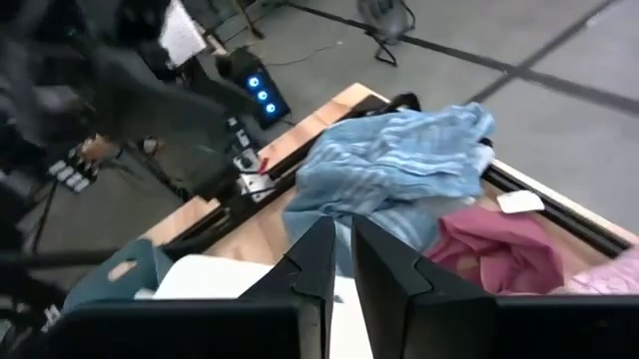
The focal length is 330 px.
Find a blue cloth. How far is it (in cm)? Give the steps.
Position in the image: (400, 164)
Edges: (284, 220), (491, 149)
Span in pixels = √((491 − 284)² + (220 − 149)²) = 219 px
True span ≈ 34.3 cm
Distance from the camera = focal length × true span ÷ span in pixels = 330 × 34.3 ÷ 219 = 51.7 cm
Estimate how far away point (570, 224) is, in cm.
41.0
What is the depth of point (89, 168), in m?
1.56
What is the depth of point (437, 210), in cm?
45.7
